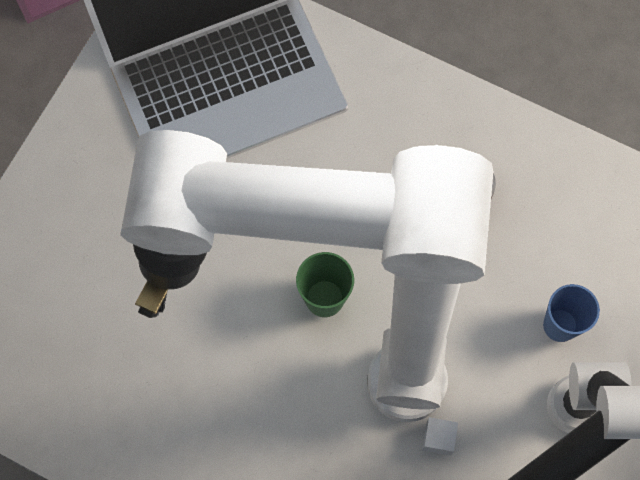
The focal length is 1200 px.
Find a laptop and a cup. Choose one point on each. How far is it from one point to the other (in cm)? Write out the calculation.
Laptop: pixel (217, 68), depth ~ 179.0 cm
Cup: pixel (570, 313), depth ~ 168.4 cm
Difference in the image plane ~ 62.0 cm
Depth difference = 179.0 - 168.4 = 10.6 cm
Total distance = sqrt(difference in the image plane**2 + depth difference**2) = sqrt(62.0**2 + 10.6**2) = 62.9 cm
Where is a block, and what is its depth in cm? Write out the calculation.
Location: (440, 436)
Edge pixels: (437, 452), (443, 420)
Apparent size = sqrt((443 - 437)**2 + (452 - 420)**2) = 33 px
Actual size ~ 4.2 cm
Depth = focal length * actual size / apparent size = 1200 * 4.2 / 33 = 152.7 cm
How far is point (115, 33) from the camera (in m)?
1.728
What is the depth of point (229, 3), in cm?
177.5
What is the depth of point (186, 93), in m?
1.777
